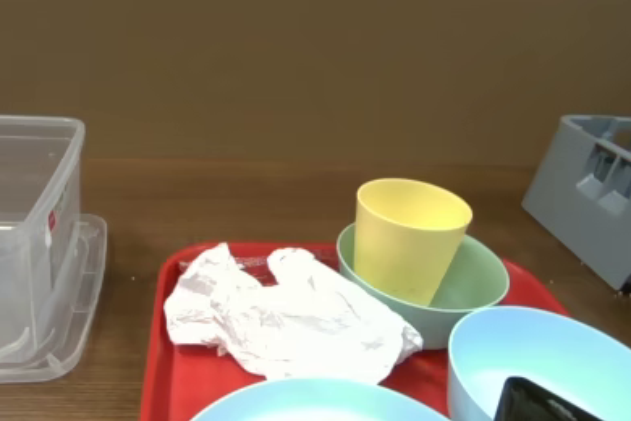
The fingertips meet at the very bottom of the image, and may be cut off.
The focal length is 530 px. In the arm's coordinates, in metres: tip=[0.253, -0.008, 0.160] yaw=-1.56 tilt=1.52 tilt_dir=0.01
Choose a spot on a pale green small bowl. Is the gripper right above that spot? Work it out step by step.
Pale green small bowl: pixel (476, 282)
Where the gripper would land: below the image
Error right in the image ≈ 0.177 m
Error up in the image ≈ 0.241 m
Image right, in the arm's axes = (cos(yaw), sin(yaw)) = (cos(-1.56), sin(-1.56)) = (0.011, -1.000)
Image up, in the arm's axes = (-sin(yaw), cos(yaw)) = (1.000, 0.011)
Move = error right × image right + error up × image up = 0.177 × (0.011, -1.000) + 0.241 × (1.000, 0.011) = (0.243, -0.174) m
Target = tip + move = (0.253, -0.008) + (0.243, -0.174) = (0.496, -0.182) m
Distance to move = √(0.243² + (-0.174)²) = 0.299 m
Lined up (within 0.02 m)? 0.299 ≥ 0.02, so no
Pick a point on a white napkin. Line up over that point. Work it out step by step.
White napkin: pixel (303, 327)
Where the gripper would land: below the image
Error right in the image ≈ 0.048 m
Error up in the image ≈ 0.196 m
Image right, in the arm's axes = (cos(yaw), sin(yaw)) = (cos(-1.56), sin(-1.56)) = (0.011, -1.000)
Image up, in the arm's axes = (-sin(yaw), cos(yaw)) = (1.000, 0.011)
Move = error right × image right + error up × image up = 0.048 × (0.011, -1.000) + 0.196 × (1.000, 0.011) = (0.197, -0.046) m
Target = tip + move = (0.253, -0.008) + (0.197, -0.046) = (0.450, -0.054) m
Distance to move = √(0.197² + (-0.046)²) = 0.202 m
Lined up before the move (within 0.02 m)? 0.202 ≥ 0.02, so no
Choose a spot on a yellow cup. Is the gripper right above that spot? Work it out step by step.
Yellow cup: pixel (397, 259)
Where the gripper would land: below the image
Error right in the image ≈ 0.109 m
Error up in the image ≈ 0.225 m
Image right, in the arm's axes = (cos(yaw), sin(yaw)) = (cos(-1.56), sin(-1.56)) = (0.011, -1.000)
Image up, in the arm's axes = (-sin(yaw), cos(yaw)) = (1.000, 0.011)
Move = error right × image right + error up × image up = 0.109 × (0.011, -1.000) + 0.225 × (1.000, 0.011) = (0.226, -0.107) m
Target = tip + move = (0.253, -0.008) + (0.226, -0.107) = (0.479, -0.115) m
Distance to move = √(0.226² + (-0.107)²) = 0.250 m
Lined up (within 0.02 m)? 0.250 ≥ 0.02, so no
